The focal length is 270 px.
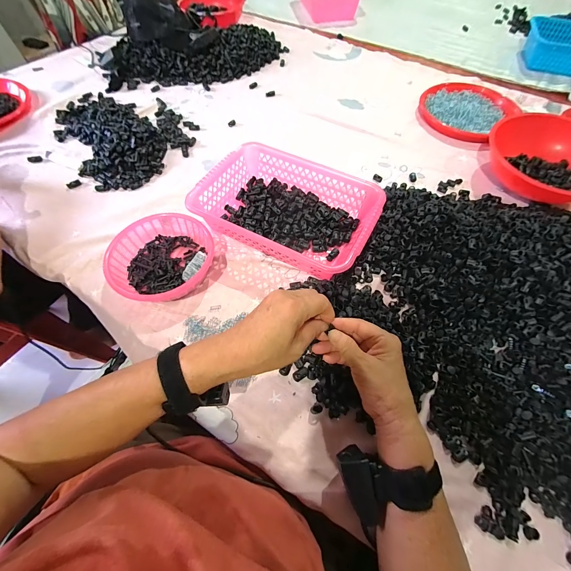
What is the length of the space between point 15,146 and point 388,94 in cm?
98.6

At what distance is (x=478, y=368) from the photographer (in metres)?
0.385

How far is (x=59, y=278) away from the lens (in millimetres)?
471

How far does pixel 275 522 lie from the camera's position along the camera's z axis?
264mm

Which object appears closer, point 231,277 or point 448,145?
point 231,277

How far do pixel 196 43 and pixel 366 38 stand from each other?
65.5cm

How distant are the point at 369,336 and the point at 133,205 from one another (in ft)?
1.724

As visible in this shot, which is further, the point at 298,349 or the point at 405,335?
the point at 405,335

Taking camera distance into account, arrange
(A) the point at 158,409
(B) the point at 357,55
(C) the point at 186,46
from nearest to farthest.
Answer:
(A) the point at 158,409 < (C) the point at 186,46 < (B) the point at 357,55

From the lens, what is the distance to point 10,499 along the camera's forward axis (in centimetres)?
20.2

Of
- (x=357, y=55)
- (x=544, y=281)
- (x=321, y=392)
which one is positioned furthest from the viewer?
(x=357, y=55)

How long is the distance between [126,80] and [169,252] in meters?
0.678

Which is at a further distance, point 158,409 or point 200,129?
point 200,129

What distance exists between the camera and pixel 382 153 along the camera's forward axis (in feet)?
2.116

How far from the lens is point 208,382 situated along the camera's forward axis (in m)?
0.255

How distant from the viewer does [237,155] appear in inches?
20.88

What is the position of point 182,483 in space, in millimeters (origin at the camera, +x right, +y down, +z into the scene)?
(-104, 201, 271)

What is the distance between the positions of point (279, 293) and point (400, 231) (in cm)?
31.4

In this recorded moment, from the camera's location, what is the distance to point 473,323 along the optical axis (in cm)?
41.0

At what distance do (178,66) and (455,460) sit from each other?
113.0 cm

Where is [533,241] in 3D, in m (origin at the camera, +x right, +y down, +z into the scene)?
(0.413, -0.073, 0.444)

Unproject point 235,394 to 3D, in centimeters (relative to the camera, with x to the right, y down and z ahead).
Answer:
(-7.0, 15.4, 37.6)

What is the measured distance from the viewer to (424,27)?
3.507 ft
